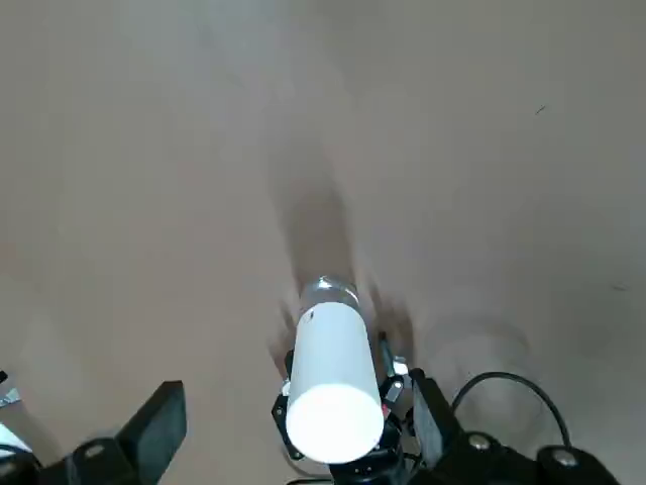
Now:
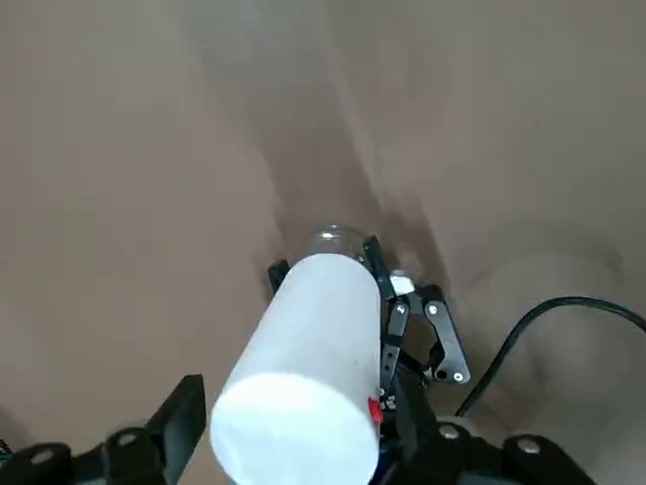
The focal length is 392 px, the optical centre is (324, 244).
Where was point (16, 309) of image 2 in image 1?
[55, 341]
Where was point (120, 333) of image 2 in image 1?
[144, 358]
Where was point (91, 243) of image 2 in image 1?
[125, 287]
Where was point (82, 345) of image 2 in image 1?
[110, 368]
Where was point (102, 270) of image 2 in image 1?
[132, 308]
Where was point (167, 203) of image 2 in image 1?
[189, 258]
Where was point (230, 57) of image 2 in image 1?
[243, 155]
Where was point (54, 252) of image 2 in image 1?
[93, 294]
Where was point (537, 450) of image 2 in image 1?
on the gripper
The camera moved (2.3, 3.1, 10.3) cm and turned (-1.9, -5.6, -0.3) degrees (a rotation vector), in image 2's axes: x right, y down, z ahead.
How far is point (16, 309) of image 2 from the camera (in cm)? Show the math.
Same point in image 1: (55, 341)
Lens distortion: small
Corrected for the turn = (55, 341) rotated by (1.9, 5.6, 0.3) degrees = (109, 321)
Parallax in x = 109 - 16 = 93 px
Pixels from centre = 109 - 324 = -215 px
Depth = (focal length × move right - pixels from centre × move ahead) / parallax = (392 × 2.3 - (-215) × 10.3) / 93 = (901.6 - (-2214.5)) / 93 = 3116.1 / 93 = 33.5 cm
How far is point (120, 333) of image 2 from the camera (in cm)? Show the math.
Same point in image 1: (144, 358)
Lens distortion: small
Corrected for the turn = (144, 358) rotated by (1.9, 5.6, 0.3) degrees = (189, 339)
Parallax in x = 189 - 120 = 69 px
Pixels from centre = 189 - 324 = -135 px
Depth = (focal length × move right - pixels from centre × move ahead) / parallax = (392 × 2.3 - (-135) × 10.3) / 69 = (901.6 - (-1390.5)) / 69 = 2292.1 / 69 = 33.2 cm
